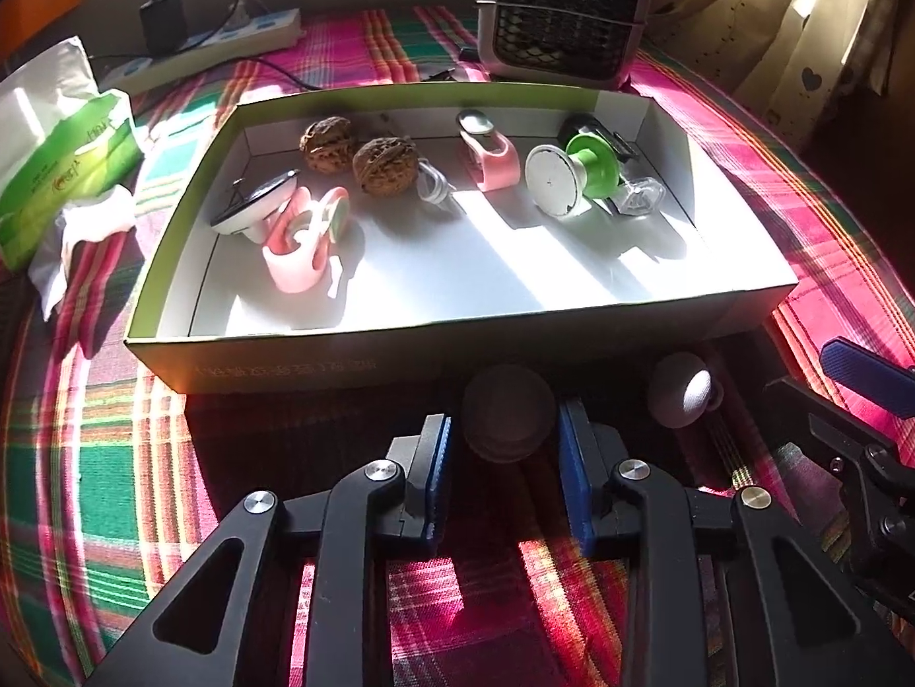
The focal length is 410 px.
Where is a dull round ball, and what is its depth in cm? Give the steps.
Location: (508, 409)
Opposite edges: (508, 364), (508, 464)
Span in the image = 464 - 364 = 100 px
Real span ≈ 2.9 cm
Distance from the camera = focal length · real span / span in the image = 410 · 2.9 / 100 = 11.9 cm
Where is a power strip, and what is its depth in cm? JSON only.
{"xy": [220, 41], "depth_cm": 26.5}
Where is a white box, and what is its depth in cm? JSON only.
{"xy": [438, 361], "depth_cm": 11.6}
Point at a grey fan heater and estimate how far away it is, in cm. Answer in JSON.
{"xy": [565, 9], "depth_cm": 22.3}
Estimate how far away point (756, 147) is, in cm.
28.6
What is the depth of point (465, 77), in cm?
27.4
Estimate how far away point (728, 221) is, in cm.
17.0
